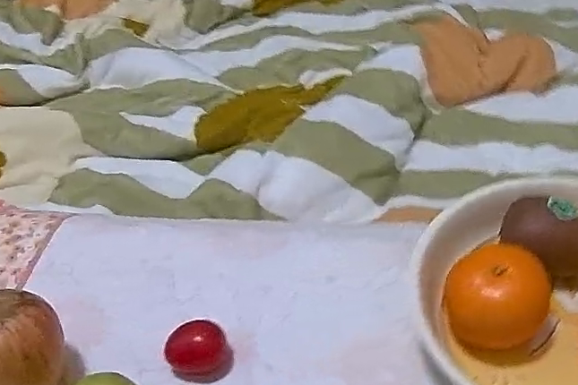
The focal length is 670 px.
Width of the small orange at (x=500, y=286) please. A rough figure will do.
6 cm
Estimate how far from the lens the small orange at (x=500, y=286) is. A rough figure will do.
34 cm
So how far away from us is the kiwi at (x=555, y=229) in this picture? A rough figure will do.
38 cm
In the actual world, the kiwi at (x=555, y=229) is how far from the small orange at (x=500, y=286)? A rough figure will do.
6 cm
